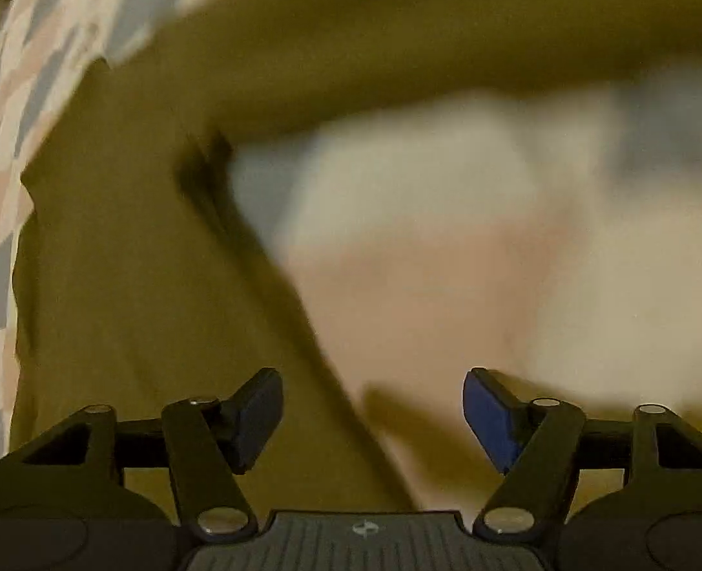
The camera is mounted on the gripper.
Q: How much distance lies between point (226, 548) and point (73, 304), point to point?
1. 36.8cm 2. 53.8cm
A: 1
Q: how far away is point (226, 548) from the camera in this shot
1. 3.7cm 2. 5.3cm 3. 2.6cm 4. 1.8cm
A: 2
Q: In this picture, how far from the camera is point (699, 67)?
1. 6.7cm 2. 12.4cm 3. 1.9cm 4. 3.6cm
A: 2
Q: Can you tell how far point (496, 326) is from the camera?
1. 26.9cm 2. 16.3cm
A: 2
Q: Which lies at a shorter distance from the camera: point (169, 169) or point (549, 381)?
1. point (549, 381) 2. point (169, 169)
A: 1
Q: Find which of point (73, 304) and point (400, 115) lies farther from the camera.
1. point (400, 115) 2. point (73, 304)
A: 2
Q: Using depth, how far is point (169, 169) from point (496, 326)?
1. 32.0cm 2. 18.3cm
A: 2
Q: How far is point (400, 115) located from point (699, 67)?
1. 1.2cm 2. 2.6cm 3. 12.0cm 4. 5.6cm
A: 3
